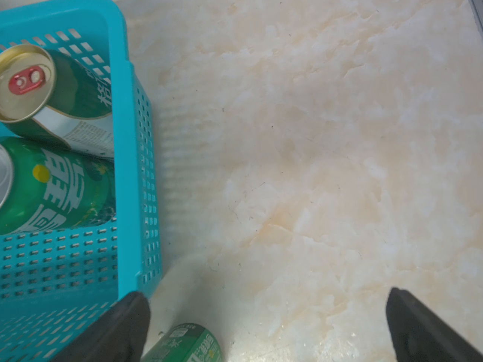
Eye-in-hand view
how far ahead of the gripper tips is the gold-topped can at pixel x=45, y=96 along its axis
10.2 cm
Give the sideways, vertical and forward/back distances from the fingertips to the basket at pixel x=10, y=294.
Left 26.9 cm, down 15.1 cm, forward 10.5 cm
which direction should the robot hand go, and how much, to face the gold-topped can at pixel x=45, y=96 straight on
Left 15.1 cm, up 4.3 cm
